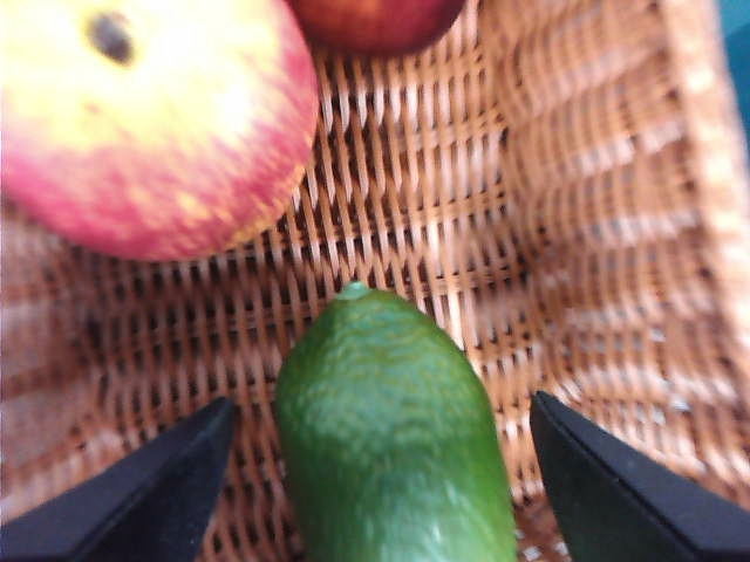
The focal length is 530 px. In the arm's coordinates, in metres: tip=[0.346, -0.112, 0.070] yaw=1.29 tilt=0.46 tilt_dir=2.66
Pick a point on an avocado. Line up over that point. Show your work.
Avocado: at (391, 451)
Where the gripper would land: (388, 409)
Gap right in the picture ≈ -0.001 m
Gap up in the picture ≈ -0.007 m
Picture right, in the arm's axes = (cos(yaw), sin(yaw)) = (cos(1.29), sin(1.29)) = (0.277, 0.961)
Picture up, in the arm's axes = (-sin(yaw), cos(yaw)) = (-0.961, 0.277)
Move = gap right * picture right + gap up * picture up = -0.001 * (0.277, 0.961) + (-0.007) * (-0.961, 0.277) = (0.006, -0.003) m
Goal = tip + move = (0.346, -0.112) + (0.006, -0.003) = (0.352, -0.115) m
Distance to move = sqrt(0.006^2 + (-0.003)^2) = 0.007 m
Lined up already (within 0.02 m)? 0.007 < 0.02, so yes
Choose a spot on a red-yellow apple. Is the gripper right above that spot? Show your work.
Red-yellow apple: at (141, 117)
Where the gripper would land: (388, 409)
Gap right in the picture ≈ -0.046 m
Gap up in the picture ≈ 0.055 m
Picture right, in the arm's axes = (cos(yaw), sin(yaw)) = (cos(1.29), sin(1.29)) = (0.277, 0.961)
Picture up, in the arm's axes = (-sin(yaw), cos(yaw)) = (-0.961, 0.277)
Move = gap right * picture right + gap up * picture up = -0.046 * (0.277, 0.961) + 0.055 * (-0.961, 0.277) = (-0.066, -0.029) m
Goal = tip + move = (0.346, -0.112) + (-0.066, -0.029) = (0.280, -0.141) m
Distance to move = sqrt((-0.066)^2 + (-0.029)^2) = 0.072 m
Lined up (within 0.02 m)? 0.072 >= 0.02, so no
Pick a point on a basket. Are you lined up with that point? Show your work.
Basket: at (586, 234)
Where the gripper would land: (388, 409)
Gap right in the picture ≈ 0.058 m
Gap up in the picture ≈ 0.045 m
Picture right, in the arm's axes = (cos(yaw), sin(yaw)) = (cos(1.29), sin(1.29)) = (0.277, 0.961)
Picture up, in the arm's axes = (-sin(yaw), cos(yaw)) = (-0.961, 0.277)
Move = gap right * picture right + gap up * picture up = 0.058 * (0.277, 0.961) + 0.045 * (-0.961, 0.277) = (-0.027, 0.068) m
Goal = tip + move = (0.346, -0.112) + (-0.027, 0.068) = (0.319, -0.044) m
Distance to move = sqrt((-0.027)^2 + 0.068^2) = 0.073 m
Lined up (within 0.02 m)? 0.073 >= 0.02, so no
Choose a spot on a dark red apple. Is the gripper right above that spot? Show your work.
Dark red apple: at (375, 18)
Where the gripper would land: (388, 409)
Gap right in the picture ≈ -0.004 m
Gap up in the picture ≈ 0.089 m
Picture right, in the arm's axes = (cos(yaw), sin(yaw)) = (cos(1.29), sin(1.29)) = (0.277, 0.961)
Picture up, in the arm's axes = (-sin(yaw), cos(yaw)) = (-0.961, 0.277)
Move = gap right * picture right + gap up * picture up = -0.004 * (0.277, 0.961) + 0.089 * (-0.961, 0.277) = (-0.087, 0.021) m
Goal = tip + move = (0.346, -0.112) + (-0.087, 0.021) = (0.259, -0.091) m
Distance to move = sqrt((-0.087)^2 + 0.021^2) = 0.089 m
Lined up (within 0.02 m)? 0.089 >= 0.02, so no
